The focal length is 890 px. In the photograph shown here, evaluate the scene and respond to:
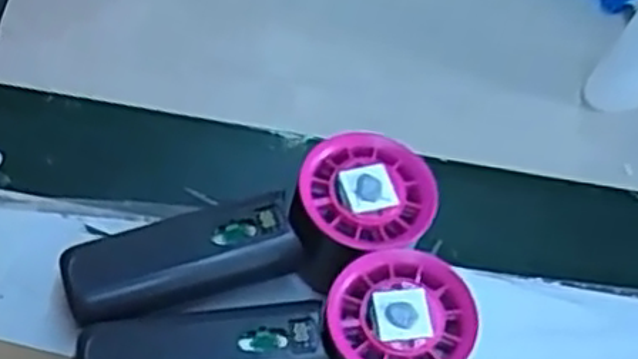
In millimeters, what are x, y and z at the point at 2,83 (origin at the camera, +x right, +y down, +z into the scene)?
(-162, -50, 443)

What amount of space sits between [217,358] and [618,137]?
0.840 feet

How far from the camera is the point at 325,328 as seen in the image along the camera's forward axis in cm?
35.3

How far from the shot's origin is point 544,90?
502mm

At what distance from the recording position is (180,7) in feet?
1.604

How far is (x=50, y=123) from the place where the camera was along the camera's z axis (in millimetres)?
435

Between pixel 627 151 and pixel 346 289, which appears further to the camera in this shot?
pixel 627 151

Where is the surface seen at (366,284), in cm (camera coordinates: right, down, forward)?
(1.9, 4.2, 35.9)

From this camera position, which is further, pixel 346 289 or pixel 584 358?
pixel 584 358

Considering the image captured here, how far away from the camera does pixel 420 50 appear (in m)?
0.506

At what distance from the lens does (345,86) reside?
48.2 centimetres

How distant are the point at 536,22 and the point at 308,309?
254mm

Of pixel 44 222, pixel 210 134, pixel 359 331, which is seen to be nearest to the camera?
pixel 359 331

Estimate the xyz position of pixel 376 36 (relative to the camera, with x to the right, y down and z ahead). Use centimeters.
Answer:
(3.0, -7.8, 50.7)

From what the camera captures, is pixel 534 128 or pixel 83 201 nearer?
pixel 83 201

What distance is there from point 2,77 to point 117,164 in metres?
0.080

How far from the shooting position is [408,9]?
1.705 ft

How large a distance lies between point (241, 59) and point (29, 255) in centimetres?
15.6

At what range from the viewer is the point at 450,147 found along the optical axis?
1.537 ft

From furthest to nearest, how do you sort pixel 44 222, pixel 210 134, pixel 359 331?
pixel 210 134 > pixel 44 222 > pixel 359 331

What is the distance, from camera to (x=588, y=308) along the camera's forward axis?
43.3 centimetres

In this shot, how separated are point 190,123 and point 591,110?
211 mm

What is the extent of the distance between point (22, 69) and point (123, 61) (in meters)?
0.052
